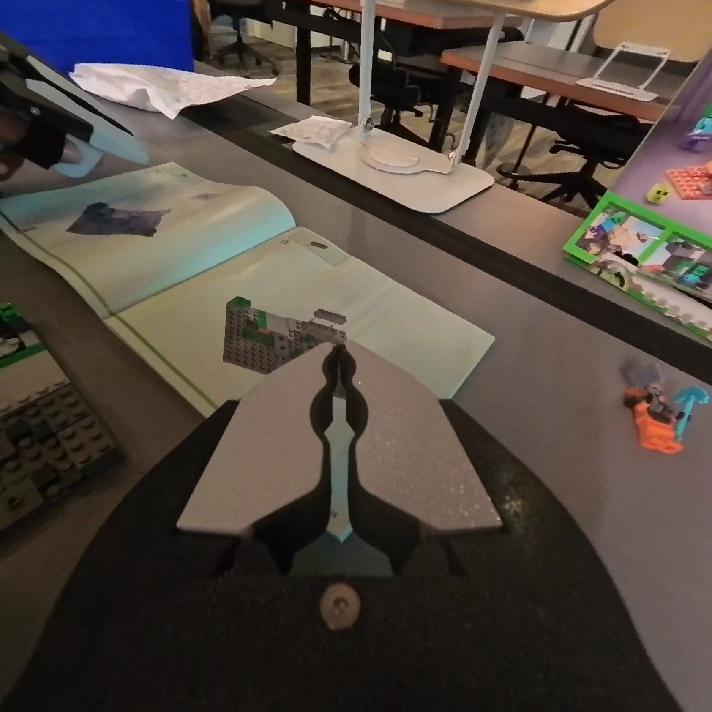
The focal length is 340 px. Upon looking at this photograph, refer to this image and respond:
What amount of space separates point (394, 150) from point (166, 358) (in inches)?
16.19

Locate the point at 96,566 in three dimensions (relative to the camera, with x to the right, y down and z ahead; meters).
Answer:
(-0.044, 0.036, 0.054)

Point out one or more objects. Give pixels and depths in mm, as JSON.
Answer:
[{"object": "open instruction booklet", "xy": [215, 269], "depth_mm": 257}]

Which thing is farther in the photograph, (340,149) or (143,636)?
(340,149)

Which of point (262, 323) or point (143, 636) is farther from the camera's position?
point (262, 323)

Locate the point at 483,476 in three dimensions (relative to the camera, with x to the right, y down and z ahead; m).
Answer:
(0.027, 0.026, 0.074)

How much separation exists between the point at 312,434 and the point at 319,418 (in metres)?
0.01

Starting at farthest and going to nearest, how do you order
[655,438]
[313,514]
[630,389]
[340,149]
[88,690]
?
[340,149] → [630,389] → [655,438] → [313,514] → [88,690]

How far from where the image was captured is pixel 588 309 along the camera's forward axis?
0.29m

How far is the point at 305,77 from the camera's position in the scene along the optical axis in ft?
7.21

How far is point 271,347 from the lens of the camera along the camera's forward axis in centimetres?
21.4

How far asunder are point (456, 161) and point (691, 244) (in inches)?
9.89

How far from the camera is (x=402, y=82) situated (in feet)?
6.15

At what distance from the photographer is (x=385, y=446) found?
0.08 meters

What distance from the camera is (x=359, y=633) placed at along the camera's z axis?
45 mm

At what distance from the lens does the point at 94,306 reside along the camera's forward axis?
0.21 meters

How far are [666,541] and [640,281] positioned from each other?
217 mm

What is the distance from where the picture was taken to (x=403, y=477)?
0.240ft
